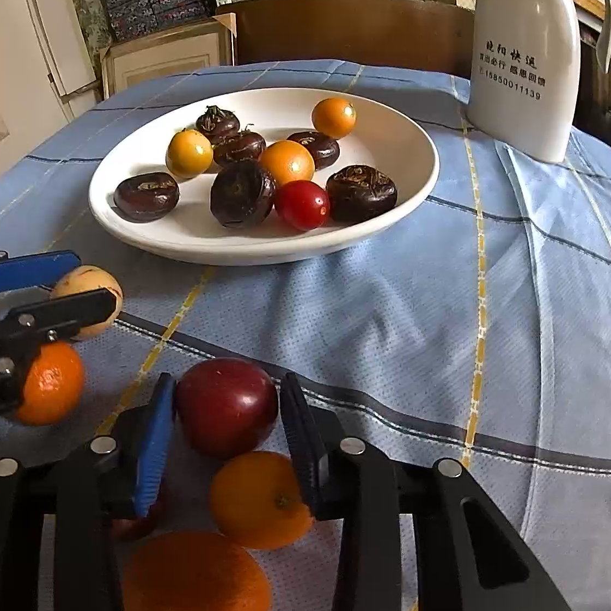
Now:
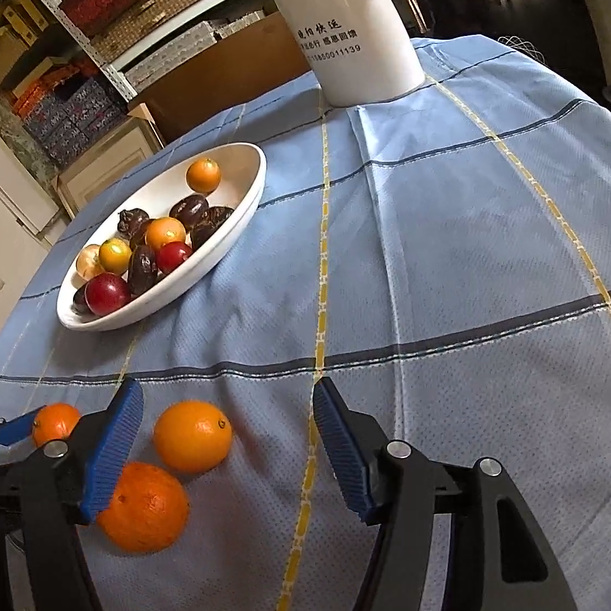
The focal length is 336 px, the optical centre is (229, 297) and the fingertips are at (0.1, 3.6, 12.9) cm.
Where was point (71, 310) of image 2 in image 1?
[107, 200]
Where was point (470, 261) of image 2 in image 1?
[597, 385]
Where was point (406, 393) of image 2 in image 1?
[534, 502]
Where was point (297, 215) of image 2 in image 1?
[448, 229]
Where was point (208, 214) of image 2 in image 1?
[365, 173]
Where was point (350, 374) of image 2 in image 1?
[496, 464]
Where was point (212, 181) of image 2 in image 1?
[346, 129]
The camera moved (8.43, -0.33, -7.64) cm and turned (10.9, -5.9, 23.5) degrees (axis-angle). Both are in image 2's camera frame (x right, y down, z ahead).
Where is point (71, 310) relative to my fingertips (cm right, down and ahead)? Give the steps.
In image 1: (107, 200)
Lens distortion: too large to triangulate
Depth by eye: about 31.2 cm
Right of the camera: about -16.0 cm
Down from the camera: about 1.2 cm
Offset = (right, down, depth) - fingertips = (-16.0, 1.2, 31.2) - (0.1, 3.6, 12.9) = (-16.1, -2.4, 18.3) cm
Is that point where the fingertips would close? no
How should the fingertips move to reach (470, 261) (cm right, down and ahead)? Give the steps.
In image 1: (597, 385)
Lens distortion: too large to triangulate
Depth by eye: about 14.1 cm
Right of the camera: about 12.5 cm
Down from the camera: about -1.9 cm
Offset = (right, down, depth) - fingertips = (12.5, -1.9, 14.1) - (0.1, 3.6, 12.9) = (12.4, -5.5, 1.2) cm
Is that point where the fingertips would close? no
